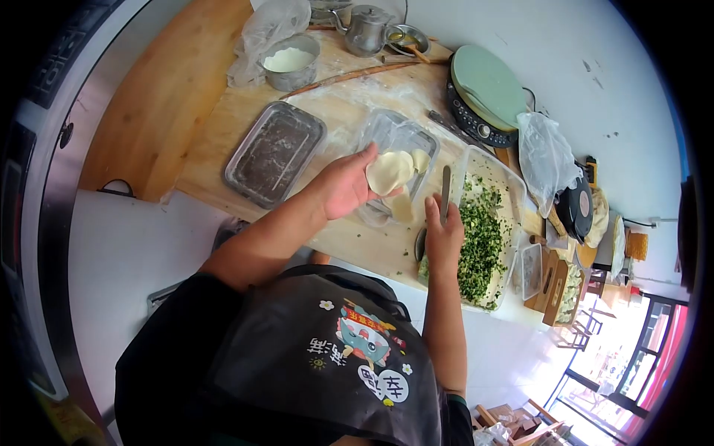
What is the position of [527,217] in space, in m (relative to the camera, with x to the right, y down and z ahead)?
(0.617, -0.054, 0.600)

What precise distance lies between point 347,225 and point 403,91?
0.423 m

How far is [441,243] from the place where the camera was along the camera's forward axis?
0.340 m

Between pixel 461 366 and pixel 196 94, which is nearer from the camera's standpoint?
pixel 461 366

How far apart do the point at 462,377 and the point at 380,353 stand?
18.5cm

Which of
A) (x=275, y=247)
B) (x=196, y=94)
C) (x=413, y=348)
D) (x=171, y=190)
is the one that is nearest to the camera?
(x=413, y=348)

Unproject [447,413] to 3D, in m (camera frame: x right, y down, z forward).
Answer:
(0.130, 0.234, 0.205)

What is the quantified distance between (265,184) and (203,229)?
49.2 centimetres

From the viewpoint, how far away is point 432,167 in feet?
1.784

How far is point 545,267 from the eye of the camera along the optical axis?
0.522 metres

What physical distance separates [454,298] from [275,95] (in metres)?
0.629

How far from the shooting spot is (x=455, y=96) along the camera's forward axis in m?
0.491

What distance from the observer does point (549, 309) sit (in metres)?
0.467

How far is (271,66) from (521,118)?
0.738m

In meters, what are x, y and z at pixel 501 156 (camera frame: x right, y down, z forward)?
(0.485, -0.244, 0.569)

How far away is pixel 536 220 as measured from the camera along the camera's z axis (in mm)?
597

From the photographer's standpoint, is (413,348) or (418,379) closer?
(418,379)

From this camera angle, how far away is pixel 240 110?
19.49 inches

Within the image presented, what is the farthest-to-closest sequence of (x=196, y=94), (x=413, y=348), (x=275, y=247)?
1. (x=196, y=94)
2. (x=275, y=247)
3. (x=413, y=348)

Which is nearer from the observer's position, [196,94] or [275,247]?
[275,247]

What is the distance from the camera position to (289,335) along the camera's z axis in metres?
0.198

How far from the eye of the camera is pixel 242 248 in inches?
11.93

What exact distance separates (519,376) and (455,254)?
288.8 cm
